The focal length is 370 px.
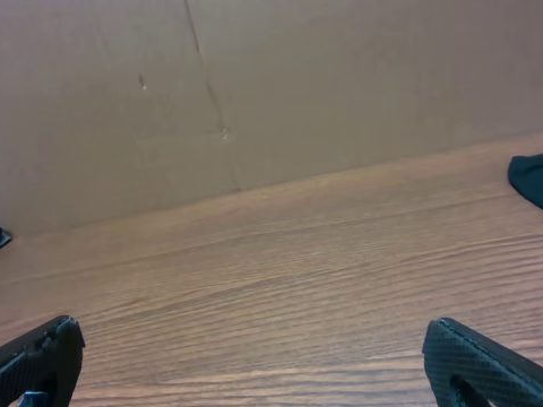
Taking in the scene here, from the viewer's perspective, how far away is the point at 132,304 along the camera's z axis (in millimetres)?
425

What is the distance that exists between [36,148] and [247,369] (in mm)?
545

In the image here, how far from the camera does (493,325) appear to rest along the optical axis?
0.296 m

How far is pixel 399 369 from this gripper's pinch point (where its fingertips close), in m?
0.229

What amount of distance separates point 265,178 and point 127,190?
0.250 meters

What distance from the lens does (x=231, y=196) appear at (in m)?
0.638

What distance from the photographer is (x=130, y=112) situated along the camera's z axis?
58.0 centimetres

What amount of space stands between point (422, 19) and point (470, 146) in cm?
20.9

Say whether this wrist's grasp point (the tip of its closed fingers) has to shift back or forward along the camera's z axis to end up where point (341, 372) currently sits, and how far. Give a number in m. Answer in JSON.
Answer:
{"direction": "forward", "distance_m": 0.193}

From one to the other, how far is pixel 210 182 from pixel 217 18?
259 millimetres

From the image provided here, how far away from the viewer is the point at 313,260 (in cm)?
42.3

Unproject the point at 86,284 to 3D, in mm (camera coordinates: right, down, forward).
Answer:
(-253, 111, 488)

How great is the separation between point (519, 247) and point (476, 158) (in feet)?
0.727

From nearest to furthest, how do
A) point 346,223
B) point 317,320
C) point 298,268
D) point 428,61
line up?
1. point 317,320
2. point 298,268
3. point 346,223
4. point 428,61

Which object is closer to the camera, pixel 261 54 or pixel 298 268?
pixel 298 268

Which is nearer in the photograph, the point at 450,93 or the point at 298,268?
the point at 298,268

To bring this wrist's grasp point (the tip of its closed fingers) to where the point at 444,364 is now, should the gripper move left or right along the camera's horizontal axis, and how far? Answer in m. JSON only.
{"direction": "right", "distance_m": 0.046}

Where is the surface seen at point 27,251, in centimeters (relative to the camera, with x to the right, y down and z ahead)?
(-43.8, 8.6, 63.3)

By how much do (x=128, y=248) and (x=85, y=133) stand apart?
0.694 feet

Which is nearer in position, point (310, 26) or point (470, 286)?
point (470, 286)

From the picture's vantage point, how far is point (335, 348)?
1.012ft

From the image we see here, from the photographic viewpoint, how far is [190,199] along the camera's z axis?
2.148 ft

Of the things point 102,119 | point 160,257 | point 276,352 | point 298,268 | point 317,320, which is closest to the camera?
point 276,352

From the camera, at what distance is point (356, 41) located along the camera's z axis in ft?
1.732

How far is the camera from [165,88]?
56.2cm

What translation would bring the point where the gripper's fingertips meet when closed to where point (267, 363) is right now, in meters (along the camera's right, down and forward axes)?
(0.002, 0.101, 0.216)

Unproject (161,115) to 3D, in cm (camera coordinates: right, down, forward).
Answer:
(-17.8, -14.2, 58.3)
